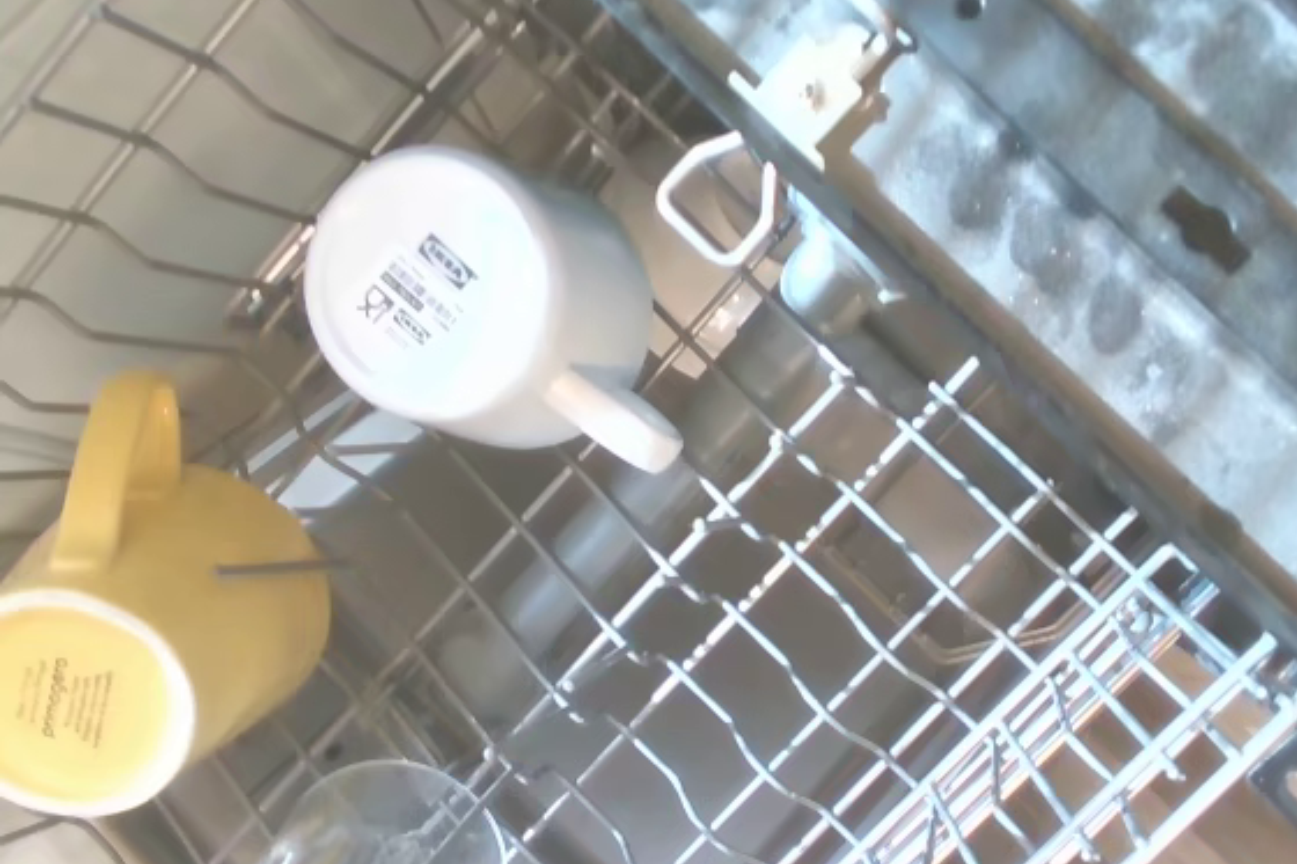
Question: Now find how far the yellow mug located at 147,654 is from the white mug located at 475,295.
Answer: About 15.4 centimeters.

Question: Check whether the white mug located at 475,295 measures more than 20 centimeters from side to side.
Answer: No.

